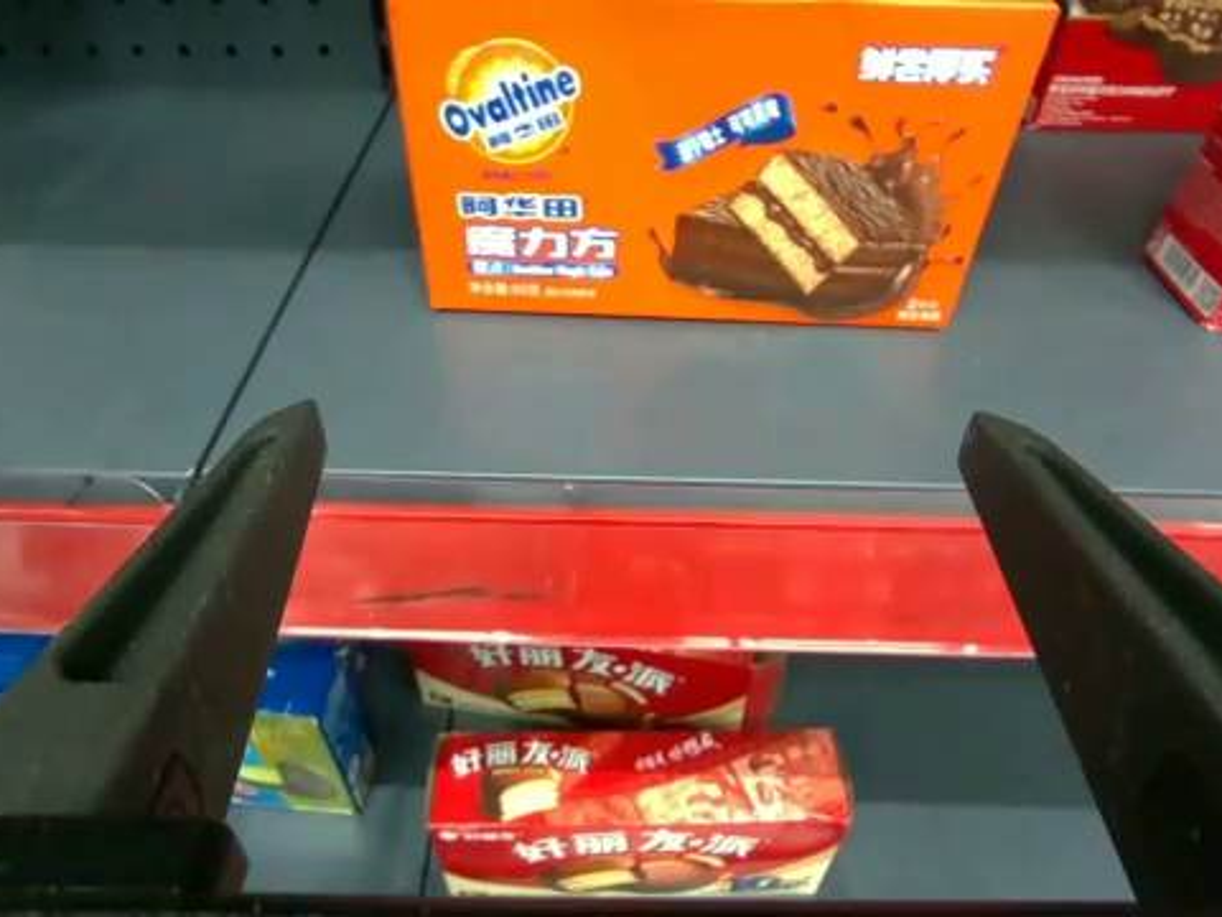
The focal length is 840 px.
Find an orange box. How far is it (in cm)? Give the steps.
Location: (709, 154)
Endpoints: (413, 164), (1004, 164)
Span in pixels = 1004 − 413 = 591 px
Real span ≈ 17.6 cm
Distance from the camera = focal length × real span / span in pixels = 840 × 17.6 / 591 = 25.0 cm
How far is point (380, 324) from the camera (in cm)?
28.9
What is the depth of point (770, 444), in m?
0.243
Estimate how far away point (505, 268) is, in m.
0.283
